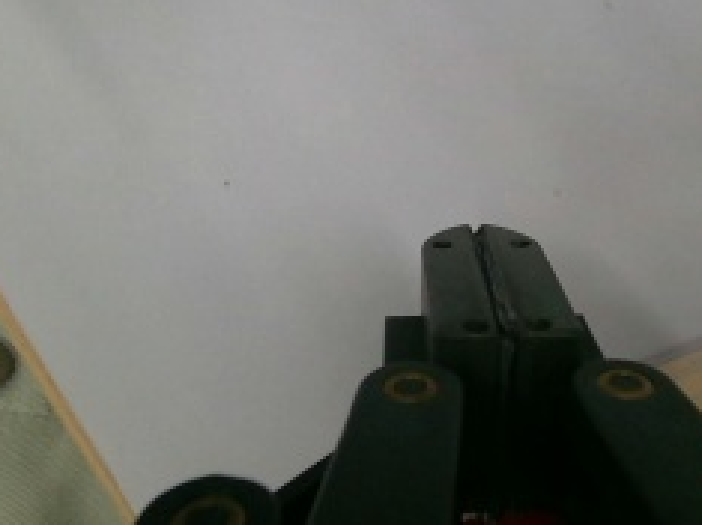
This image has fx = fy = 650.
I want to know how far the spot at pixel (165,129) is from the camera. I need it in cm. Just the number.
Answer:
14
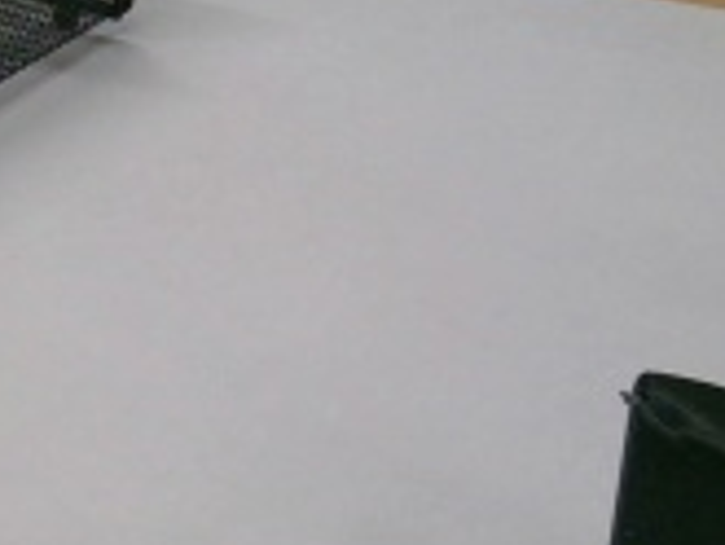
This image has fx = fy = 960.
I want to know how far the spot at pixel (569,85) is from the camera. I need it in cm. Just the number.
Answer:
35
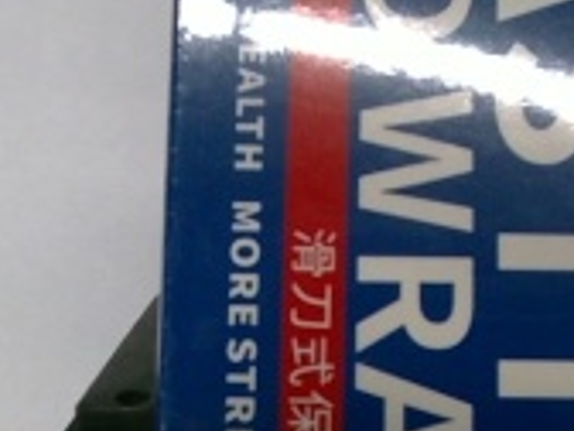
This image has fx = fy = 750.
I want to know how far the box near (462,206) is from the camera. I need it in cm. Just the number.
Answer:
7
